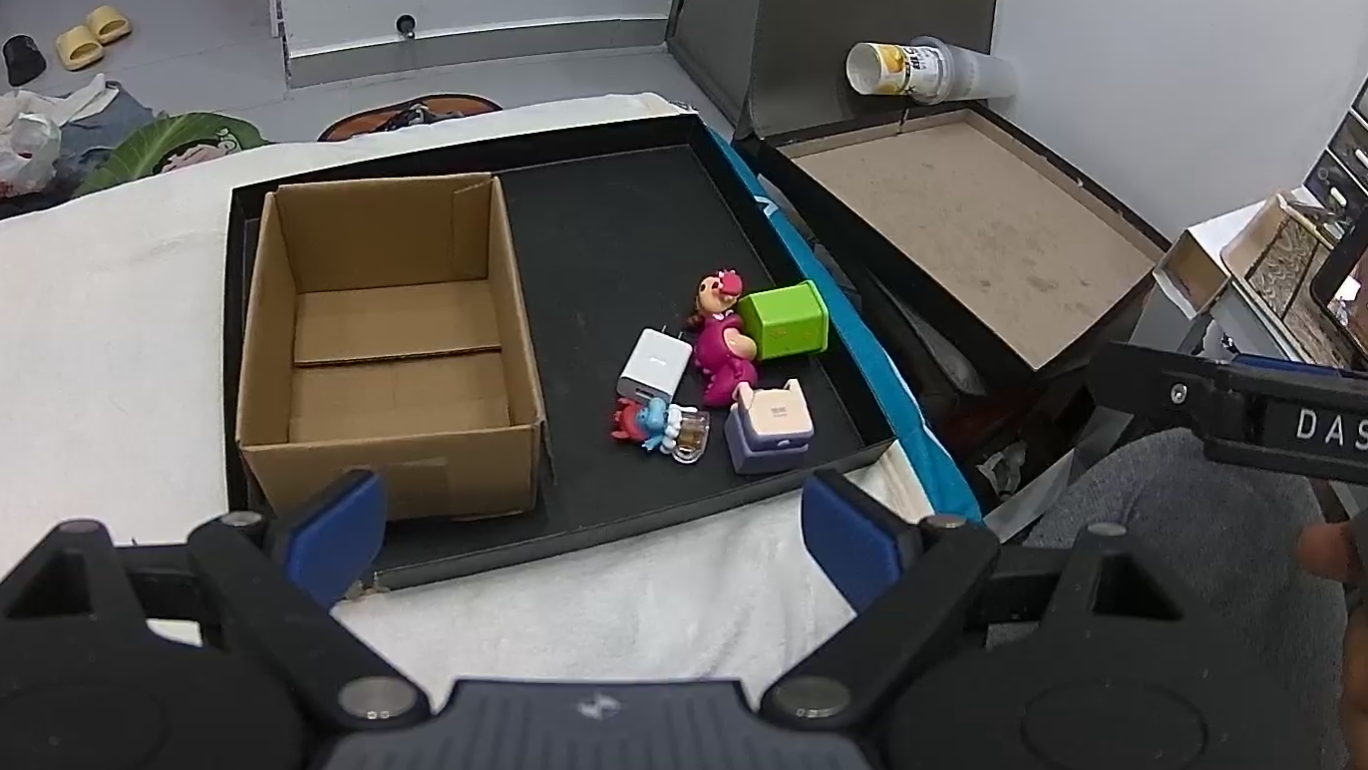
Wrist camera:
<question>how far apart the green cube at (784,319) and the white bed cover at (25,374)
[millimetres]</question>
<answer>Estimated: 570 millimetres.</answer>
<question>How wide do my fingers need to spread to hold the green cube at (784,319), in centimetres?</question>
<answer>Something like 5.9 centimetres.</answer>
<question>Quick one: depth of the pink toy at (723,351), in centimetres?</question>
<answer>That's 49.3 centimetres.</answer>
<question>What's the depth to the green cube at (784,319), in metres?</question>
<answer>It's about 0.494 metres away.</answer>
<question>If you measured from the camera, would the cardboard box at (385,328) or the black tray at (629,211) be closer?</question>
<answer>Should be the cardboard box.</answer>
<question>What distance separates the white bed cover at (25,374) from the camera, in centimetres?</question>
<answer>44.2 centimetres.</answer>
